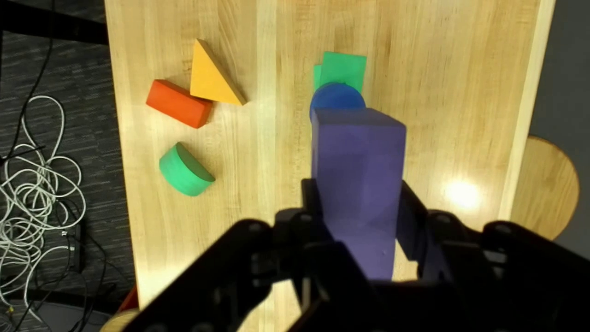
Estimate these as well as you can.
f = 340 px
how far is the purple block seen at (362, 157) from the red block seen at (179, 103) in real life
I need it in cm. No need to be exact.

36 cm

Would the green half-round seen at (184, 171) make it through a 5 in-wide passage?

yes

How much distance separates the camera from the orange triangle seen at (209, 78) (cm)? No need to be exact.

45 cm

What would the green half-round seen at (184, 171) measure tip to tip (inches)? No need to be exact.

3 in

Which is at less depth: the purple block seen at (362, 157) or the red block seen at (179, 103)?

the purple block

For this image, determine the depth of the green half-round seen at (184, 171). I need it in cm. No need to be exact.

48 cm

